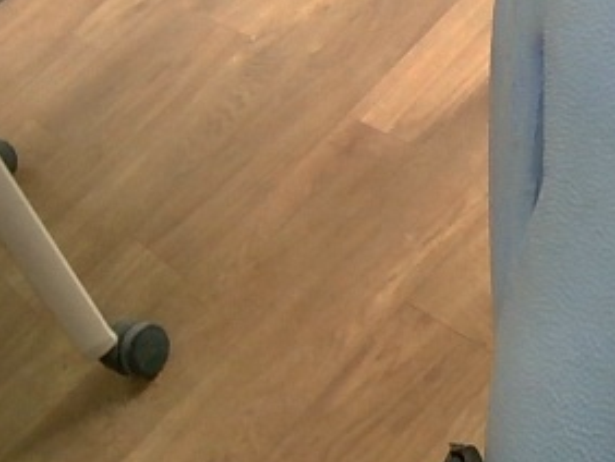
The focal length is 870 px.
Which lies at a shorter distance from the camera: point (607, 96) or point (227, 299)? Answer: Point (607, 96).
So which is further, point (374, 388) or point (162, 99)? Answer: Point (162, 99).
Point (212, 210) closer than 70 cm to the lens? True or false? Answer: False.
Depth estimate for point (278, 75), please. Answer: 102 cm.
